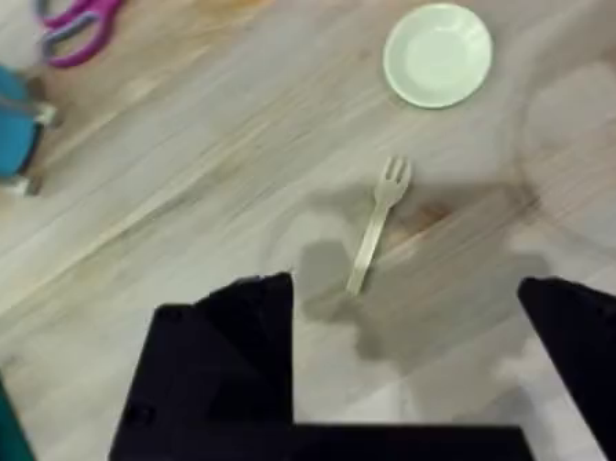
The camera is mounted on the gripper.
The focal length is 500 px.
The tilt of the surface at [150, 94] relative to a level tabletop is 0°.
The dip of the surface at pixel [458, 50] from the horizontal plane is 4°.
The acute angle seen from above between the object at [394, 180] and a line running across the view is 66°.
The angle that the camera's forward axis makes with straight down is 11°.
